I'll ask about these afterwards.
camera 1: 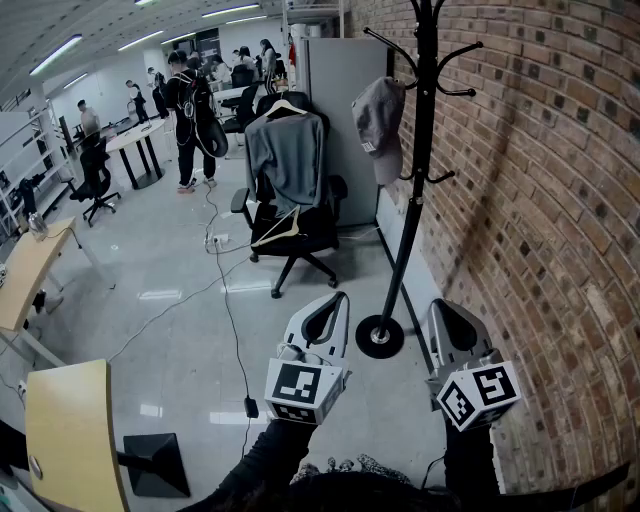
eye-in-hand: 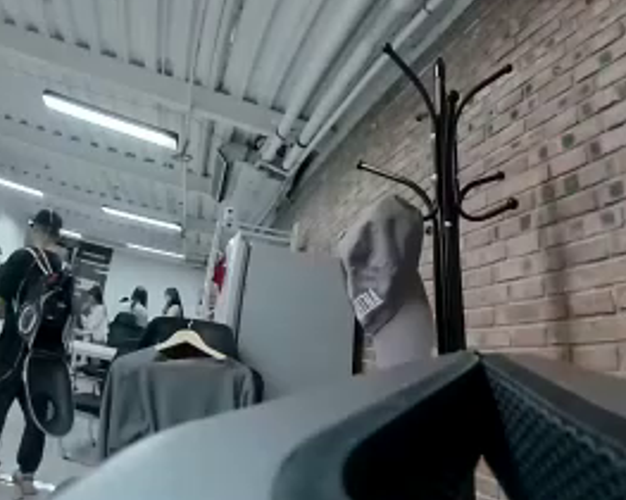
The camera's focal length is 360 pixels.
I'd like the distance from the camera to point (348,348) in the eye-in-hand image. About 1.66 m.
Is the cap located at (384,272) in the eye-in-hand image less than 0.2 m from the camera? No.
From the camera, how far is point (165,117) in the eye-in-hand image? About 3.56 m.
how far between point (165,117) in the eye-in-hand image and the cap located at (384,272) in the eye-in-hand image About 3.64 m.
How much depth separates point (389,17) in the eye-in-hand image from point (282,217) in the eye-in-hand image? About 2.88 m.
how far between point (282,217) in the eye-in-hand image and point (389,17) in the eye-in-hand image About 3.05 m.
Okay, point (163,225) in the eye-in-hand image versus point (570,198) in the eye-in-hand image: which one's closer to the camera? Point (570,198) in the eye-in-hand image.
